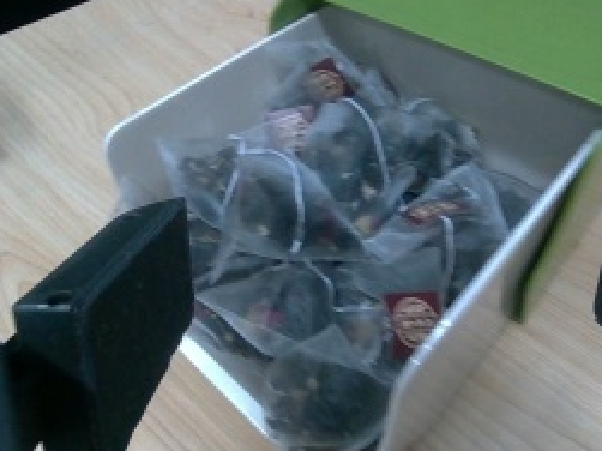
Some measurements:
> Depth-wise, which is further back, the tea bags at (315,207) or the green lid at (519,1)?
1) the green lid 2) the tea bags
1) the green lid
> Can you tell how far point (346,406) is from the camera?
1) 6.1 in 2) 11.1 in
1) 6.1 in
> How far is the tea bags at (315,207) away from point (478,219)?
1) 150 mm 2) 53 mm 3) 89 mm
2) 53 mm
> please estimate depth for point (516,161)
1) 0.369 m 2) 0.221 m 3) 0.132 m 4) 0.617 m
2) 0.221 m
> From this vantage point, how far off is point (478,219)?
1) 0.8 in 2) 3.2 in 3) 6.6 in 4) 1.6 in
3) 6.6 in
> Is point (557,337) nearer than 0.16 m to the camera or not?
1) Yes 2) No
2) No
